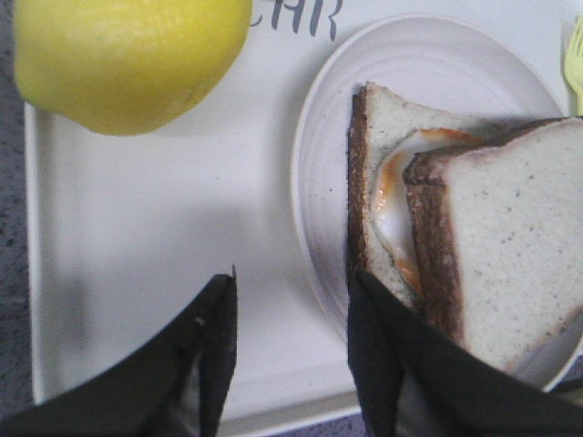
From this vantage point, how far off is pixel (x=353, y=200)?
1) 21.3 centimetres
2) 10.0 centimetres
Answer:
1
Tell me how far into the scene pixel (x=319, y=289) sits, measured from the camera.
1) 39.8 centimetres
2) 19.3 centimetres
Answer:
2
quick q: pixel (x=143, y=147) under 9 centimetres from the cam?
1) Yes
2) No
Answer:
2
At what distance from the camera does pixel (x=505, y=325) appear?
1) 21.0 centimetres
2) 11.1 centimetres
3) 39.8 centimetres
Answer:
1
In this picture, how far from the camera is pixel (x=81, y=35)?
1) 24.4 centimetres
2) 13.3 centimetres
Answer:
2
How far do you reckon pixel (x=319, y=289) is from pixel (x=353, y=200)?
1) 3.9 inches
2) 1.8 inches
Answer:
2
